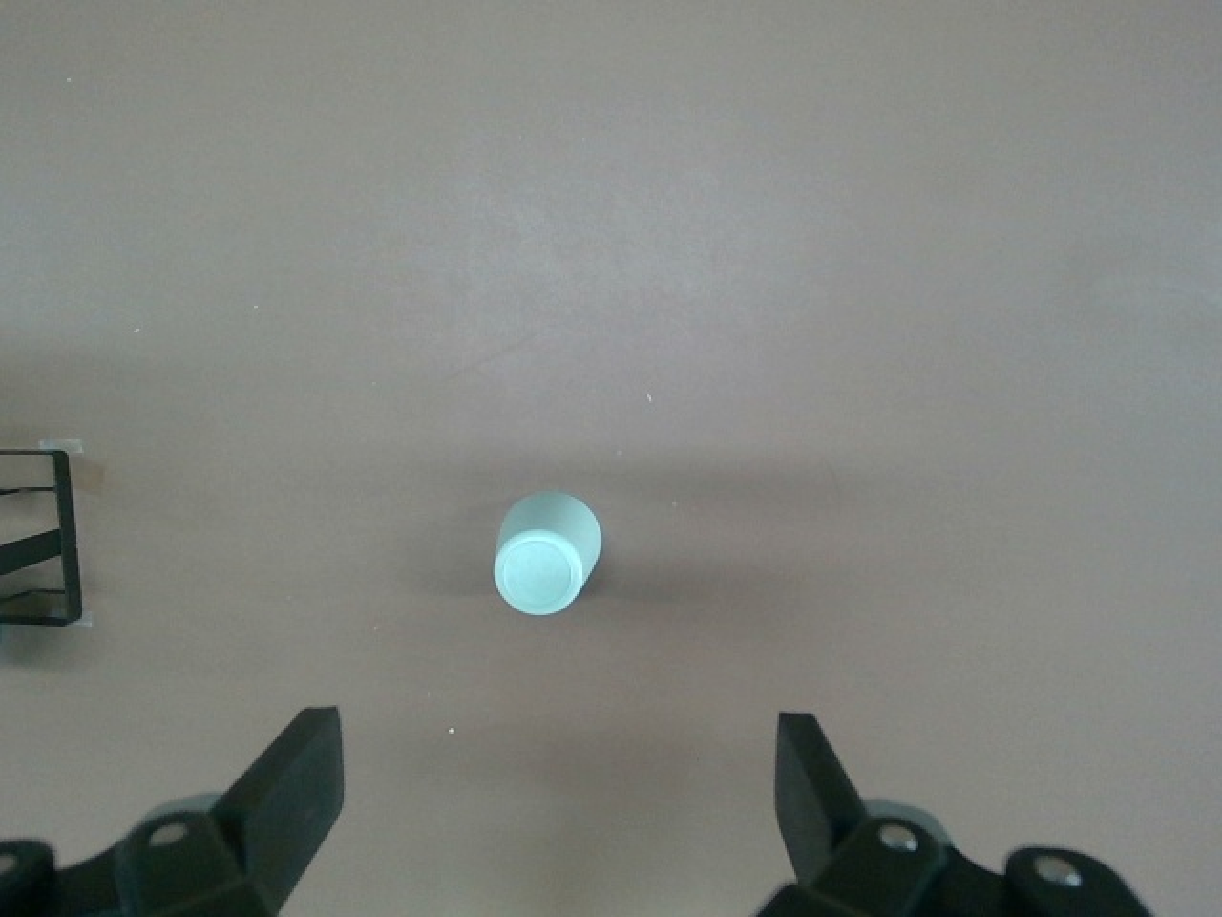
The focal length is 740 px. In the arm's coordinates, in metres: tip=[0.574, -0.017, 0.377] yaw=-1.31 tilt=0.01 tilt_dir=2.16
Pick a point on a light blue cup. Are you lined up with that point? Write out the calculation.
Light blue cup: pixel (548, 545)
Spot straight below the gripper: (601, 480)
Gap right in the picture ~ -0.031 m
Gap up in the picture ~ -0.028 m
Picture right, in the arm's axes = (cos(yaw), sin(yaw)) = (cos(-1.31), sin(-1.31)) = (0.258, -0.966)
Picture up, in the arm's axes = (-sin(yaw), cos(yaw)) = (0.966, 0.258)
Move = gap right * picture right + gap up * picture up = -0.031 * (0.258, -0.966) + (-0.028) * (0.966, 0.258) = (-0.035, 0.023) m
Target = tip + move = (0.574, -0.017) + (-0.035, 0.023) = (0.539, 0.006) m
Distance to move = sqrt((-0.035)**2 + 0.023**2) = 0.042 m
Lined up (within 0.02 m)? 0.042 >= 0.02, so no
